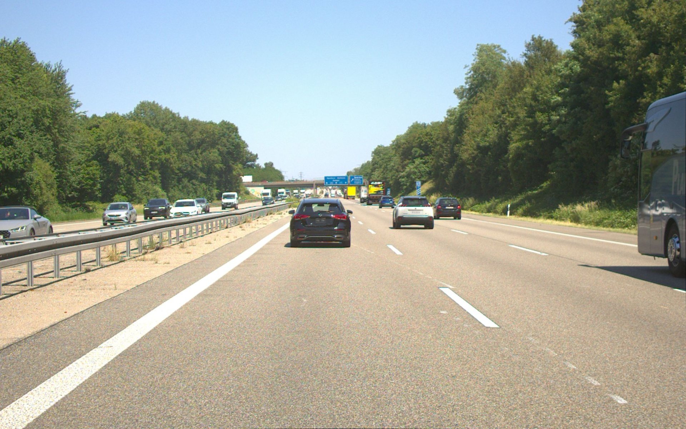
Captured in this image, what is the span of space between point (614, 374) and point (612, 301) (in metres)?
7.09

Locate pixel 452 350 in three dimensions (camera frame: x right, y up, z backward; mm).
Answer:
(1065, -1318, -11611)

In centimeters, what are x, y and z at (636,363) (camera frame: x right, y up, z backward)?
(263, -136, -1092)

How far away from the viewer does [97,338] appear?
1268 centimetres

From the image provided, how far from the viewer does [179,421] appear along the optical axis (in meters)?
7.95

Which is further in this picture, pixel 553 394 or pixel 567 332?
pixel 567 332

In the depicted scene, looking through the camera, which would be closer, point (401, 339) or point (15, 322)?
point (401, 339)

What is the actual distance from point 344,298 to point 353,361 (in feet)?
20.7

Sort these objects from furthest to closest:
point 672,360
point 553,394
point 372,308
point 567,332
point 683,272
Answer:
point 683,272 → point 372,308 → point 567,332 → point 672,360 → point 553,394

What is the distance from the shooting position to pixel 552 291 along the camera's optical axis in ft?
62.0

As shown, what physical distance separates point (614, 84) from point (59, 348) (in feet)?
230

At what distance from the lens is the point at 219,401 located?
886 cm

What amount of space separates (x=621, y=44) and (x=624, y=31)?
82cm

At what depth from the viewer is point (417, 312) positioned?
15279mm

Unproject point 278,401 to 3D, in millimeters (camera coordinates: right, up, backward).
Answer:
(-450, -1367, -8804)

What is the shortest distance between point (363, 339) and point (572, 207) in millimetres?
65691

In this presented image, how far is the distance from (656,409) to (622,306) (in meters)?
7.96

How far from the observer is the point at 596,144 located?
78.8 metres

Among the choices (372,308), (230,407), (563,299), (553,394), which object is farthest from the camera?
(563,299)

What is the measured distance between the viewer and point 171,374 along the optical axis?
1006 centimetres

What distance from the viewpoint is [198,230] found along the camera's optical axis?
42.2 m

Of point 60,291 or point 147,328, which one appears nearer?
point 147,328

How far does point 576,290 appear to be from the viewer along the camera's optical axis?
18.8 meters
